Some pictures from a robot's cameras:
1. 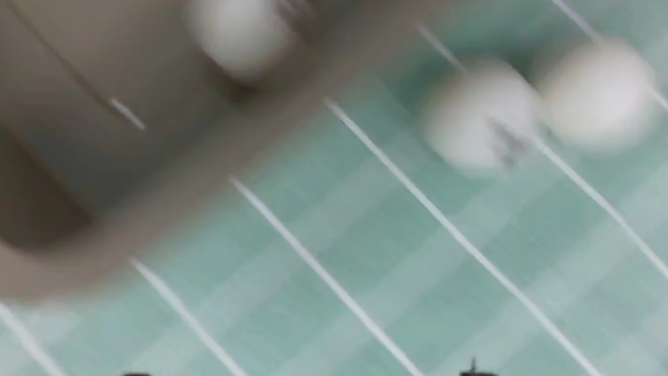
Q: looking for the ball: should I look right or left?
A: right
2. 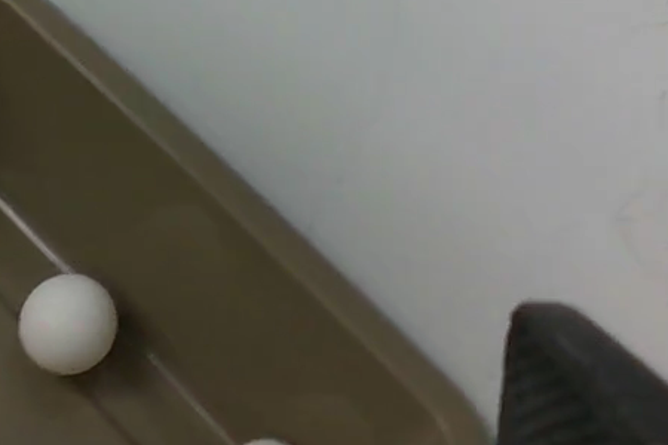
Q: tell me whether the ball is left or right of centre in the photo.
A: left
